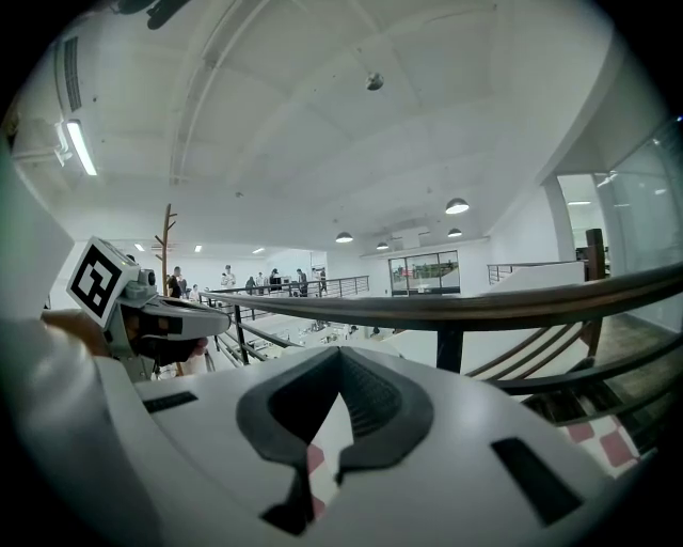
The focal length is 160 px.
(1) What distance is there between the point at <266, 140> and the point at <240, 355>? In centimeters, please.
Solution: It's about 333.7 cm.
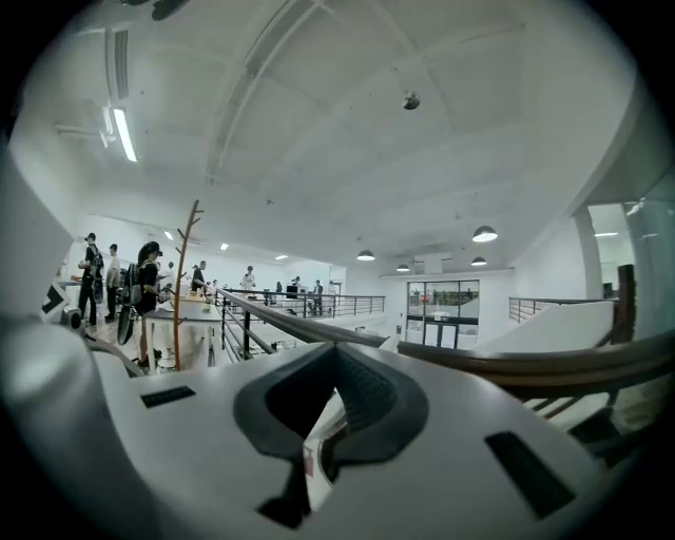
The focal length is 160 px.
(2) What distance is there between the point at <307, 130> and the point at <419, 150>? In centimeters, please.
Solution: It's about 195.5 cm.
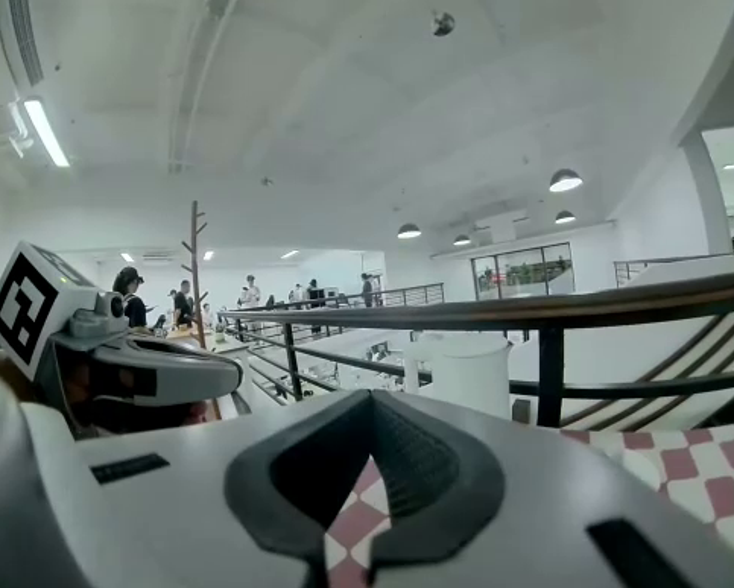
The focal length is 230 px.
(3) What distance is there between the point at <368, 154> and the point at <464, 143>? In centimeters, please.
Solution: It's about 169.2 cm.
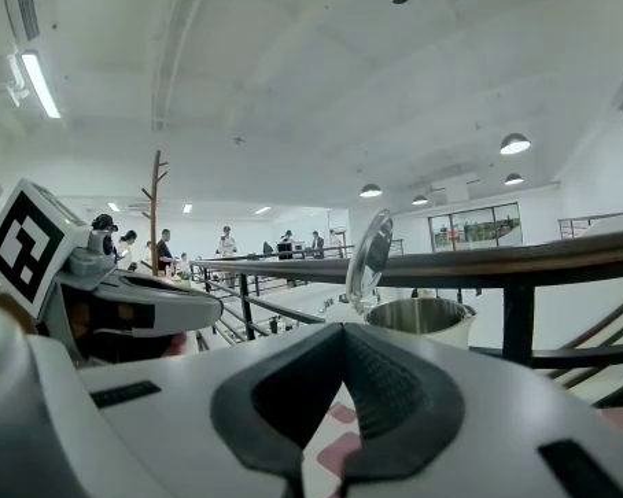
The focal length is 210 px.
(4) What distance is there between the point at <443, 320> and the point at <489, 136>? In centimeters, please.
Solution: It's about 533.8 cm.
